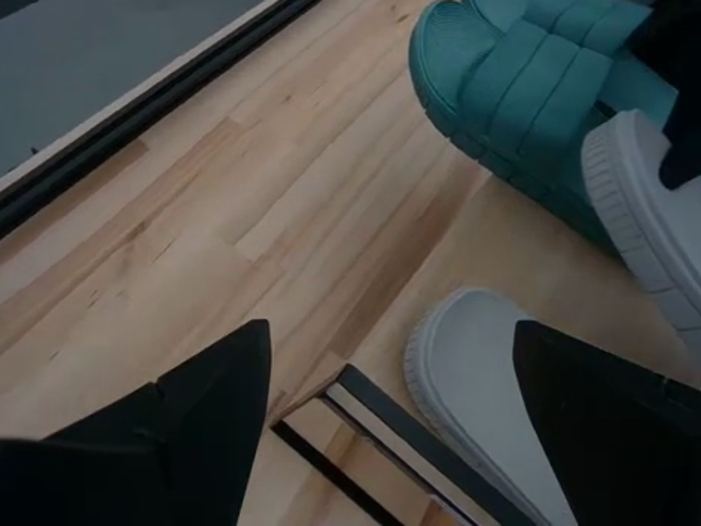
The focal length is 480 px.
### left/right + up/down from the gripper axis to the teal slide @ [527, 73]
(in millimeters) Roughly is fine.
right by 104 mm, up by 65 mm

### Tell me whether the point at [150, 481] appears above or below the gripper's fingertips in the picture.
below

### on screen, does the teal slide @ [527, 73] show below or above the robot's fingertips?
above

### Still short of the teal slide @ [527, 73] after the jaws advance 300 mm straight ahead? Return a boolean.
false

